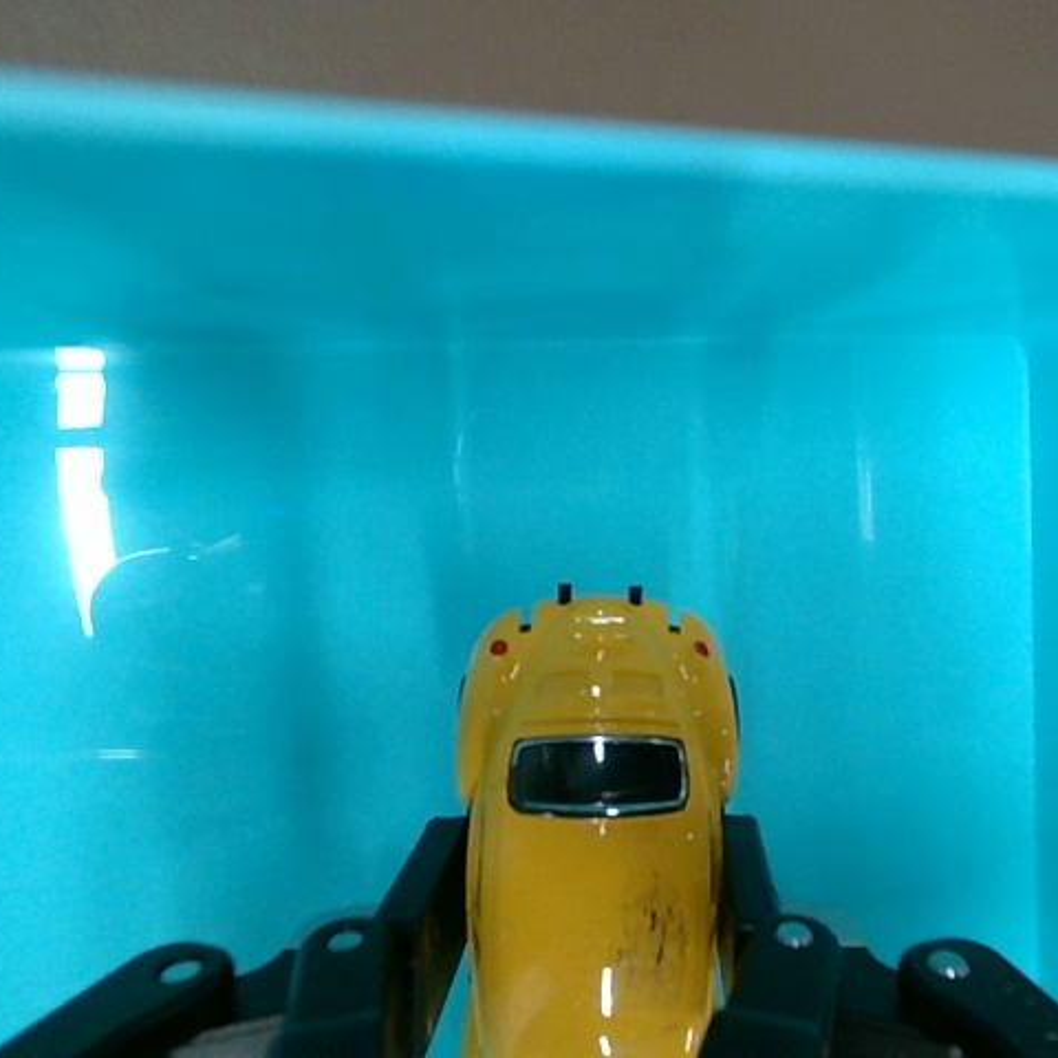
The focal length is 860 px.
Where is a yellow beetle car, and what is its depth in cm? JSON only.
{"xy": [600, 739], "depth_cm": 13.5}
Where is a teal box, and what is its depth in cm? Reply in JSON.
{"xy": [307, 384], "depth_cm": 18.9}
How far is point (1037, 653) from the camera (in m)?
0.265
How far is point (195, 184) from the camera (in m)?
0.097
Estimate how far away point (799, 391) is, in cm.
23.0
